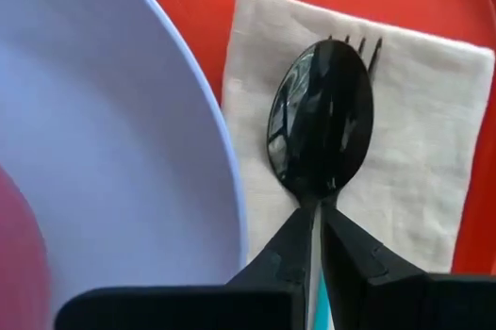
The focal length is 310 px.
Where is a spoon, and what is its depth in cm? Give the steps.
Position in the image: (322, 113)
Edges: (296, 197), (347, 44)
Apparent size = √((347 - 296)² + (197 - 44)²) = 161 px
Real size ≈ 6.3 cm
Distance from the camera = focal length · real size / apparent size = 310 · 6.3 / 161 = 12.1 cm
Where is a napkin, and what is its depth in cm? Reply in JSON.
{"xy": [403, 195], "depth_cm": 14.9}
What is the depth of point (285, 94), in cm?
11.7
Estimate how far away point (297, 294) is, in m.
0.037
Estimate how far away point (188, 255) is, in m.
0.127
